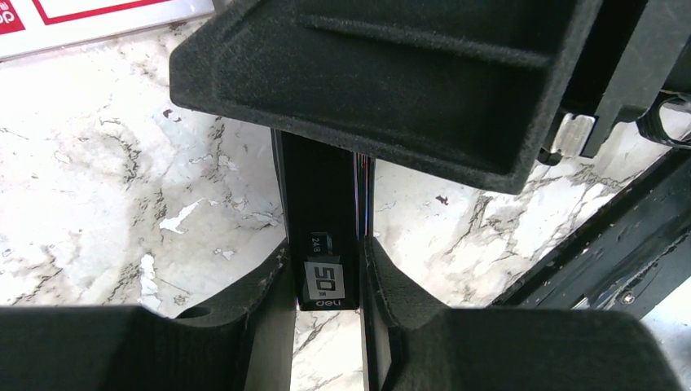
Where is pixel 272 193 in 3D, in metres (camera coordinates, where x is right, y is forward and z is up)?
(-0.034, 0.156, 0.003)

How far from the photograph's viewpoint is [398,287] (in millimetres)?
90

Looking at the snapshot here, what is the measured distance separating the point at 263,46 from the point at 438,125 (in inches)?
1.83

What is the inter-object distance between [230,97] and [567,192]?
212 millimetres

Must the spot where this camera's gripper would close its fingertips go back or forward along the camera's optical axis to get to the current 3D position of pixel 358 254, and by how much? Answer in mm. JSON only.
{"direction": "back", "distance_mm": 21}

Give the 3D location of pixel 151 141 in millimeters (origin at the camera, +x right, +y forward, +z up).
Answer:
(-75, 133, 22)

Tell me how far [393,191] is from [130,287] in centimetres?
12.6

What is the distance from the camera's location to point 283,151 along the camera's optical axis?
0.11 meters

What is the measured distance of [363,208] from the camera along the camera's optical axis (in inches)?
4.95

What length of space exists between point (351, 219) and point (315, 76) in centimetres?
5.2

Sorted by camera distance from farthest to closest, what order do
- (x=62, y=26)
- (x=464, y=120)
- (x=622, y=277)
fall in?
(x=622, y=277), (x=62, y=26), (x=464, y=120)

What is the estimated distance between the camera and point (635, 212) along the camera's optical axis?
9.78 inches

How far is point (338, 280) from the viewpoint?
0.13 metres

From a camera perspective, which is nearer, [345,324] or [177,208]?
[177,208]

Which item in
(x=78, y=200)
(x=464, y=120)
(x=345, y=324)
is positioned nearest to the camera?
(x=464, y=120)

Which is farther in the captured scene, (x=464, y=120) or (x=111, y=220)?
(x=111, y=220)

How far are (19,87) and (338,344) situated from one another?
0.18m

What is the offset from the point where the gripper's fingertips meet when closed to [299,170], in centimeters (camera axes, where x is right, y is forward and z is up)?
(-0.9, -3.3, 2.8)

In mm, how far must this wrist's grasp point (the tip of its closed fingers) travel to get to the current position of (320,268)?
21

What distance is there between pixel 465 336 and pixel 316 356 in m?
0.19

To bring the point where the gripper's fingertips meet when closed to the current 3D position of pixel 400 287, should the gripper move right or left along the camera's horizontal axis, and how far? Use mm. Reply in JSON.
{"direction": "right", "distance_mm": 20}

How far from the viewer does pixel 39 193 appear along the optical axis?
12.7 cm

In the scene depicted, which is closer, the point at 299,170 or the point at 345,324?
the point at 299,170

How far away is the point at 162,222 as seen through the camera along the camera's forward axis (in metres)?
0.15

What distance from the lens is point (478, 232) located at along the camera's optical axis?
0.679 feet

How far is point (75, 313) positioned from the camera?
33 millimetres

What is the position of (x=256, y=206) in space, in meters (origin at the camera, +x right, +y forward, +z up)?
(-0.041, 0.156, -0.003)
